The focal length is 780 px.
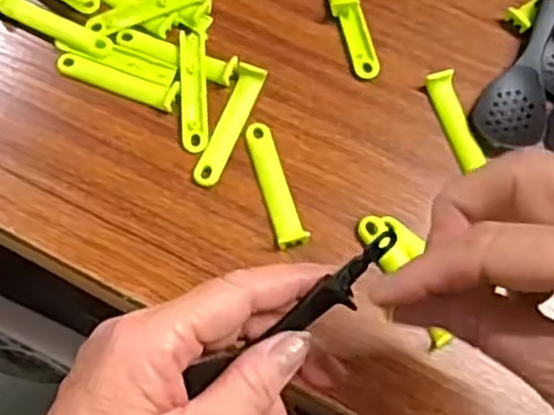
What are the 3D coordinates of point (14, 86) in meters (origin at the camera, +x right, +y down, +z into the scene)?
(-0.156, -0.072, 0.457)

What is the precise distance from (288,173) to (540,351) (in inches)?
8.01

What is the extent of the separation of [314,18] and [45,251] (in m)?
0.211

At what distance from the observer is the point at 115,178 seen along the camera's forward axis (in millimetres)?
433

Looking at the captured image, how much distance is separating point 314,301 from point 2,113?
24.1cm

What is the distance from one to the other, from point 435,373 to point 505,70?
18.4 cm

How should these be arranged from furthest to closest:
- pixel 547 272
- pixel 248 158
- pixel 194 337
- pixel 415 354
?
pixel 248 158 > pixel 415 354 > pixel 194 337 > pixel 547 272

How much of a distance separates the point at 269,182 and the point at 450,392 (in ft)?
0.476

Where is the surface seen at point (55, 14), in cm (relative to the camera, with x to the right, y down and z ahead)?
(-13.5, -11.8, 46.6)

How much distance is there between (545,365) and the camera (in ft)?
0.856

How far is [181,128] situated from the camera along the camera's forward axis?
1.454 ft

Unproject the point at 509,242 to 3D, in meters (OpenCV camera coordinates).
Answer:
(0.075, 0.011, 0.254)

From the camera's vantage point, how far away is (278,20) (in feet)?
1.554

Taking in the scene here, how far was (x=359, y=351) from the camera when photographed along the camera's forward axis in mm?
398

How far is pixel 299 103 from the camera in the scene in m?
0.454

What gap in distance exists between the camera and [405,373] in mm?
396

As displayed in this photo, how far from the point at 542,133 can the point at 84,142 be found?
10.33 inches

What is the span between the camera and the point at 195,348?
29.5 centimetres

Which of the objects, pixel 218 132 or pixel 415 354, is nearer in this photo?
pixel 415 354

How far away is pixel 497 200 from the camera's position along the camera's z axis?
0.277 m

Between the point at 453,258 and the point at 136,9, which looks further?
the point at 136,9

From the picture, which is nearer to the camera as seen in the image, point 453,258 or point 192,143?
point 453,258

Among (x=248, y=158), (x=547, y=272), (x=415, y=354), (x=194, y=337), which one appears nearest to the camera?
(x=547, y=272)
